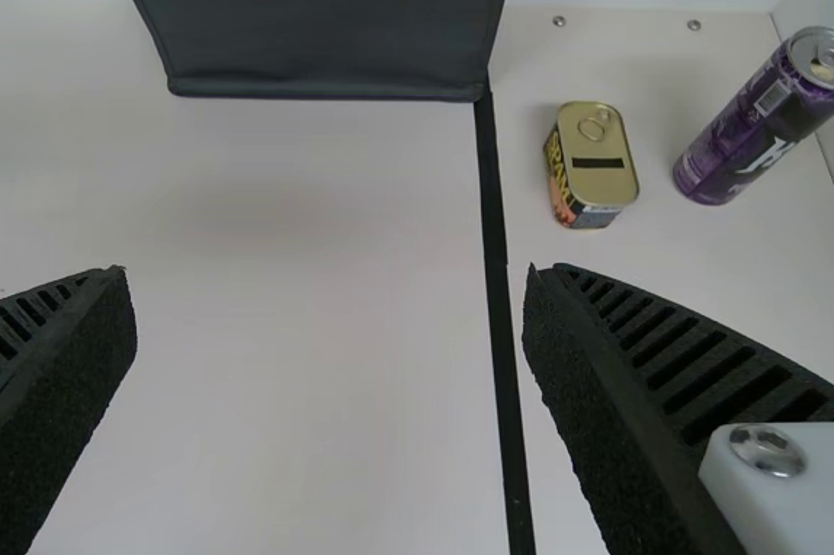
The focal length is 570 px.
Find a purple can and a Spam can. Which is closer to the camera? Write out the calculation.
Purple can: at (783, 103), depth ≈ 37.9 cm
Spam can: at (590, 164), depth ≈ 46.4 cm
Comparison: 37.9 < 46.4
Answer: purple can
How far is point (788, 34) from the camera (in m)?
0.580
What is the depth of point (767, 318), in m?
0.458
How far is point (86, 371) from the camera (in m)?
0.093
